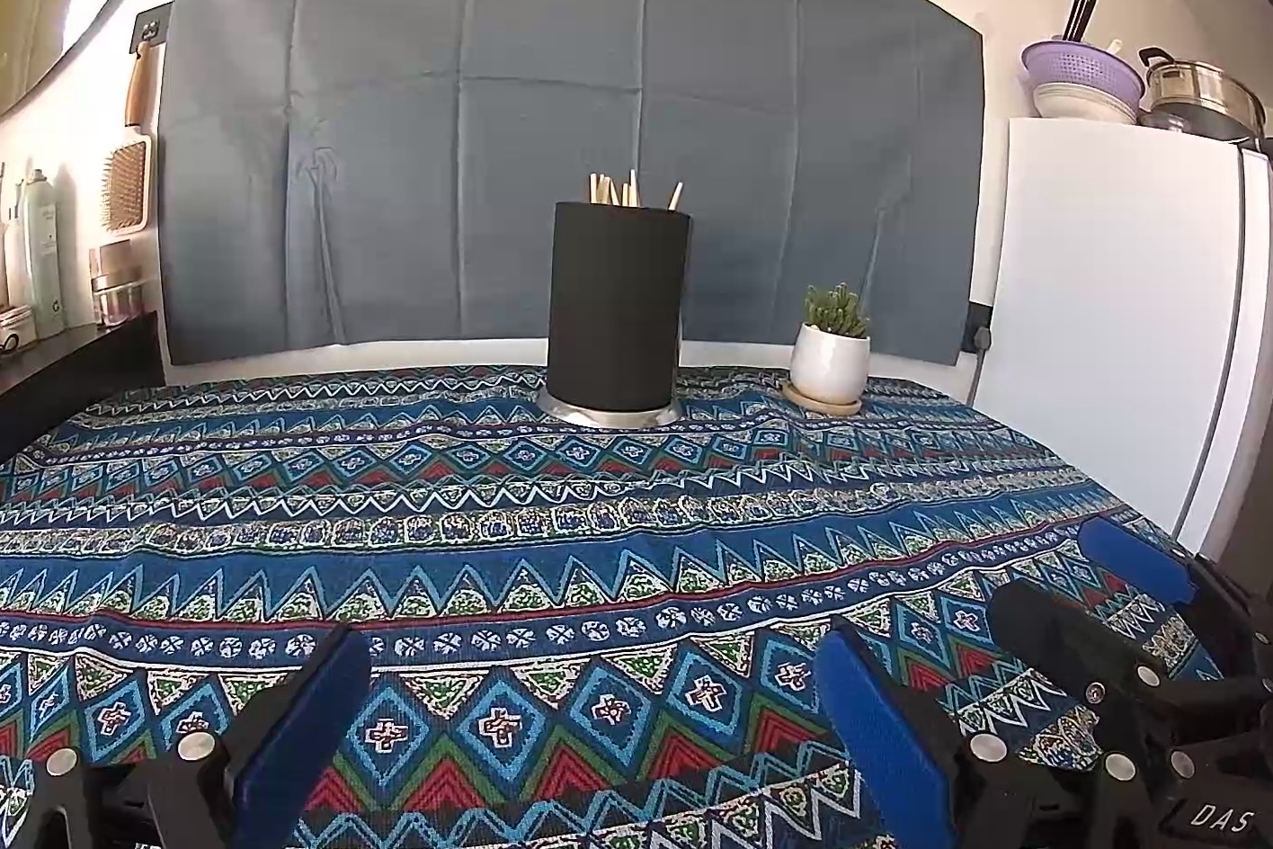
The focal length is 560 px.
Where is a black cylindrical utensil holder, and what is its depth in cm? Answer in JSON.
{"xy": [618, 305], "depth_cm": 38.1}
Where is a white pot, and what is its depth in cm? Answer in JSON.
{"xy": [831, 354], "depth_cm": 47.4}
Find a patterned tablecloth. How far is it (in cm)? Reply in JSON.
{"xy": [555, 519], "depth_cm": 28.2}
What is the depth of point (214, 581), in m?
0.210
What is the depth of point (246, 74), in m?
0.418
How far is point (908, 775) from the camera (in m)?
0.067
